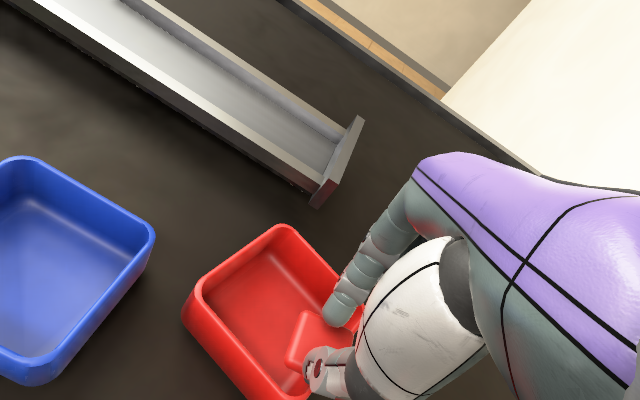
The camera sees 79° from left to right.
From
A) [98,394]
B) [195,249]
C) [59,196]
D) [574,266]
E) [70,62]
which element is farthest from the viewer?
[70,62]

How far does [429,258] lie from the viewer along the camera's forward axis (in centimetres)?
8.9

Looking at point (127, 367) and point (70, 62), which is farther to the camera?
point (70, 62)

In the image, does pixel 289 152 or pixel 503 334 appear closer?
pixel 503 334

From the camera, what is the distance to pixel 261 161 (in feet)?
0.92

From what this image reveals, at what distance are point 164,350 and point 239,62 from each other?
217 mm

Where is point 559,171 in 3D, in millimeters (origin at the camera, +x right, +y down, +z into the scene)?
(630, -75, 1014)

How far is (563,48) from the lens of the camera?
1376 mm

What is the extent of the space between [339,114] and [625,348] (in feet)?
1.20

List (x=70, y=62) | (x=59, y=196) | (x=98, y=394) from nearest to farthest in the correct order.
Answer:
1. (x=98, y=394)
2. (x=59, y=196)
3. (x=70, y=62)

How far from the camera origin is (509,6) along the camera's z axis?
266.8cm

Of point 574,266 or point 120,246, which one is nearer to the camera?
point 574,266

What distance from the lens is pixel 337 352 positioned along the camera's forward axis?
5.36 inches

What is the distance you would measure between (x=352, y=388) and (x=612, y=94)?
120.9 cm

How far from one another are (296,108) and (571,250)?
27.1 cm

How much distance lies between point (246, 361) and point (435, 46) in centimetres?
319.5

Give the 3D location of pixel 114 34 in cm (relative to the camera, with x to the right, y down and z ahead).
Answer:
(-14.5, -11.7, 27.2)

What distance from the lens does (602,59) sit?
1.13m

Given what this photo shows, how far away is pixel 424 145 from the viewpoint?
0.45 meters

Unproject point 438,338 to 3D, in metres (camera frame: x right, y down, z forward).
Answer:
(0.026, 0.031, 0.086)

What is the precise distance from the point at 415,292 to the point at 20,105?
258 mm

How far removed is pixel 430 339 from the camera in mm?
87

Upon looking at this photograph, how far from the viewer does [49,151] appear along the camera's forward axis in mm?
222
